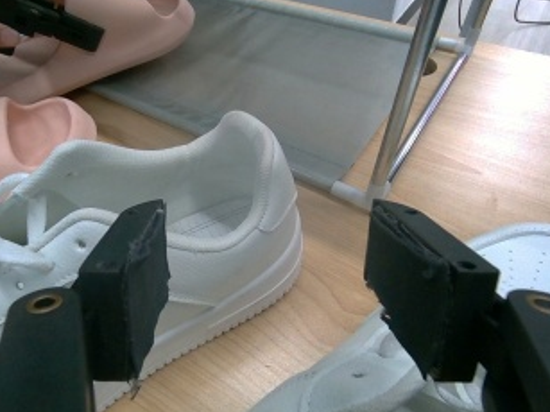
Depth of the surface at <194, 323> from the viewer? Give it in centimetres.
around 19.3cm
So how far away from us is the white sneaker @ <214, 214> in this picture? Give it in centimetres.
around 24.1cm
Does the surface at <180, 31> appear closer to the camera than the surface at <423, 52> in this picture? Yes or no?
no
How far is the surface at <271, 147> from where the picture was taken? Give it in centimetres.
around 18.5cm
How far is the surface at <74, 181> from where the picture was taken? Give it in centimetres.
around 18.2cm
Is the surface at <119, 285> nearer to the point the photo was taken from than the surface at <232, 246>? Yes or no?
yes
how far is the surface at <194, 323> from the white sneaker @ <214, 214> in real life
Give it in centimetres.
around 7.3cm
